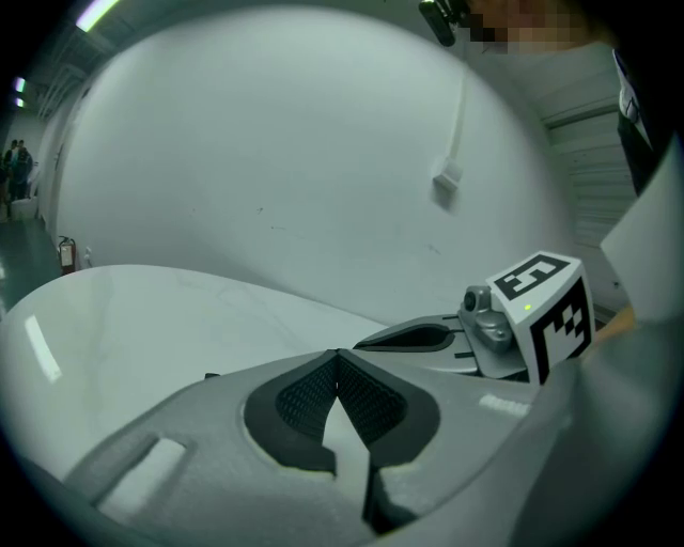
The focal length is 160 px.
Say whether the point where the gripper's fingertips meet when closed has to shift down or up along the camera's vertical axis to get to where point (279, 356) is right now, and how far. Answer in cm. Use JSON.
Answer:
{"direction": "down", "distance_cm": 9.0}

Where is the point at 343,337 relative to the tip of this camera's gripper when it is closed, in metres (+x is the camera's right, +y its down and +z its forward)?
(-0.003, 0.109, 0.272)

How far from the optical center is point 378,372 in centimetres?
7.0

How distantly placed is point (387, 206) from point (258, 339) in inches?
19.38

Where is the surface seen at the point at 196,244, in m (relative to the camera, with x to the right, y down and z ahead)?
(-0.487, -0.092, 0.430)

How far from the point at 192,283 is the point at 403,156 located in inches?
27.74

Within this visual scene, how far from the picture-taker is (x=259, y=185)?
42.3cm

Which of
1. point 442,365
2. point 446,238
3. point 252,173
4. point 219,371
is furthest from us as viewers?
point 446,238

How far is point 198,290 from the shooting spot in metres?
0.295

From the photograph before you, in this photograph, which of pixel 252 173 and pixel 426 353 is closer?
pixel 426 353

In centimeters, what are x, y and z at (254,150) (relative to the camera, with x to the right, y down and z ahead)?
(-26.9, -37.8, 39.5)

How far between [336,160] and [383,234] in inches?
10.69

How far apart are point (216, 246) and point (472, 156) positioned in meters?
1.015

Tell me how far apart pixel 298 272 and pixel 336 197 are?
0.849 feet

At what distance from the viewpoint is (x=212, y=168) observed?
1.269 ft

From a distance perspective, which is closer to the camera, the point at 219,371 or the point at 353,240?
the point at 219,371

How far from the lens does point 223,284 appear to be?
36.6 cm

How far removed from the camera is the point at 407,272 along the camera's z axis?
0.533 m

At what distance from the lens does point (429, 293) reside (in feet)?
1.836

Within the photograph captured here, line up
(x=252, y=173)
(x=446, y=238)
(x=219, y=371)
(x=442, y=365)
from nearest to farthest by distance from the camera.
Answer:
(x=442, y=365), (x=219, y=371), (x=252, y=173), (x=446, y=238)

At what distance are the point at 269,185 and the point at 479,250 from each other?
2.684ft

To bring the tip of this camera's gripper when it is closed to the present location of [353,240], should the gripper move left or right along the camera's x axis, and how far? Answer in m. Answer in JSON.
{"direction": "right", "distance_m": 0.028}

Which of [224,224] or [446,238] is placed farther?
[446,238]

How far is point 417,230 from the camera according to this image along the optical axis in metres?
0.505

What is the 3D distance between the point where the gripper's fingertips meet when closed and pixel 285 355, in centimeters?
20.0

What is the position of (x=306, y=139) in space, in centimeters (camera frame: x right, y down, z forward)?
(-10.8, -40.5, 40.6)

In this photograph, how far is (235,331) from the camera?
9.77 inches
